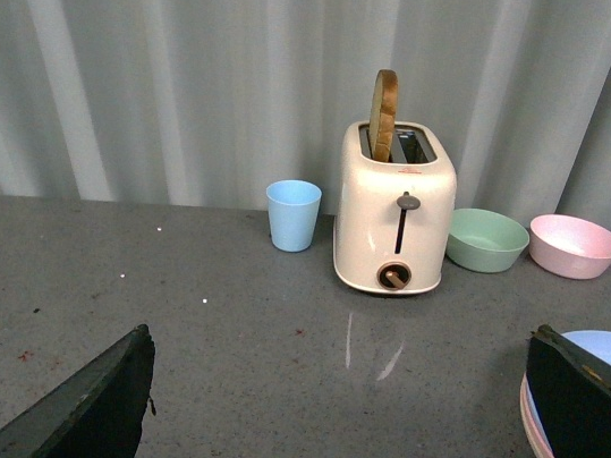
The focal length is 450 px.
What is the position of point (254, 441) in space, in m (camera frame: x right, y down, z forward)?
(-0.044, 0.184, 0.384)

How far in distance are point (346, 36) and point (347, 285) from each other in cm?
34.6

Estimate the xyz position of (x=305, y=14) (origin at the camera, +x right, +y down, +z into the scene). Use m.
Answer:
(0.000, -0.289, 0.619)

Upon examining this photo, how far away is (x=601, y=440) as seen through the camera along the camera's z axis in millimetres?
77

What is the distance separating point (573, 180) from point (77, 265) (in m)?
0.755

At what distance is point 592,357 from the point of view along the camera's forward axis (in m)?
0.087

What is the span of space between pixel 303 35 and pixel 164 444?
1.745ft

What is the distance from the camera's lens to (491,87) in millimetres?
629

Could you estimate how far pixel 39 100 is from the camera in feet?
2.322

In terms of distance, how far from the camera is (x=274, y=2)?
58.5cm

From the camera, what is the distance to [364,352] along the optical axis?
1.592 ft

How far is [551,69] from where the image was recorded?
624mm

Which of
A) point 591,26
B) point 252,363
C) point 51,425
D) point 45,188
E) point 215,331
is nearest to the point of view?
point 51,425

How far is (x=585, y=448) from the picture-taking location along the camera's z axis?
81 mm

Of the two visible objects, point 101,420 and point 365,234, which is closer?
point 101,420

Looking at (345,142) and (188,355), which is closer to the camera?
(188,355)

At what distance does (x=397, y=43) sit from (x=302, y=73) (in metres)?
0.137

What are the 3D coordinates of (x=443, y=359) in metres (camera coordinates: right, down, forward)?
(0.148, 0.141, 0.482)

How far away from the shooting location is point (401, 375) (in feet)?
1.505

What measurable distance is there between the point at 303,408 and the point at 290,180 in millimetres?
349

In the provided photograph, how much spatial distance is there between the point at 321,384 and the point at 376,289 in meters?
0.159

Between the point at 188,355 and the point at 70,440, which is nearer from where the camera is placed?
the point at 70,440

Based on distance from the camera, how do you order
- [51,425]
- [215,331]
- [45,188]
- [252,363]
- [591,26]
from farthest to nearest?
1. [45,188]
2. [591,26]
3. [215,331]
4. [252,363]
5. [51,425]
